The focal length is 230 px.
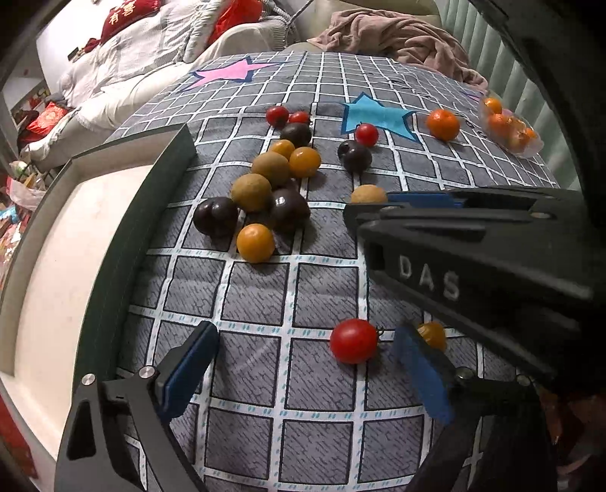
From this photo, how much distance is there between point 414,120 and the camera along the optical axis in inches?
8.52

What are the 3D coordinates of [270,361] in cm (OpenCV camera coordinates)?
(-1.8, 5.1, 10.8)

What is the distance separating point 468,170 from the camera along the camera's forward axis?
183 mm

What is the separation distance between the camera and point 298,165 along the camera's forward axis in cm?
15.7

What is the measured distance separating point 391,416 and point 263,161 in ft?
0.566

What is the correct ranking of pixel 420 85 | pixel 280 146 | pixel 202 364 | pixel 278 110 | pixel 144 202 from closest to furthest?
pixel 202 364 < pixel 144 202 < pixel 280 146 < pixel 278 110 < pixel 420 85

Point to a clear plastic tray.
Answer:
[511, 131]

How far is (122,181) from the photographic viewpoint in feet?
0.566

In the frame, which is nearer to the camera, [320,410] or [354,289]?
[320,410]

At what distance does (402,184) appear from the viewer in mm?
167

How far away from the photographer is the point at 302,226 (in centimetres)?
14.7

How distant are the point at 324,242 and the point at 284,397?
9.1 cm

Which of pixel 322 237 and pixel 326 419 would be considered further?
pixel 322 237

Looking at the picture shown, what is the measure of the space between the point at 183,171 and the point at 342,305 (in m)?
0.164

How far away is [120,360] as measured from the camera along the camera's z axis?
0.328ft

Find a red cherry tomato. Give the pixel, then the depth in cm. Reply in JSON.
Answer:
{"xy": [354, 341], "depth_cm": 9.6}

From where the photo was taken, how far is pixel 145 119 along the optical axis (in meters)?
0.249

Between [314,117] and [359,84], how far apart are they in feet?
0.492

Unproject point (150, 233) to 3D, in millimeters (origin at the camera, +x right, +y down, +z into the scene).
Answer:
(-108, -18, 137)

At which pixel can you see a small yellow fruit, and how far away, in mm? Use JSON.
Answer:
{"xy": [434, 335], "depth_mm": 99}
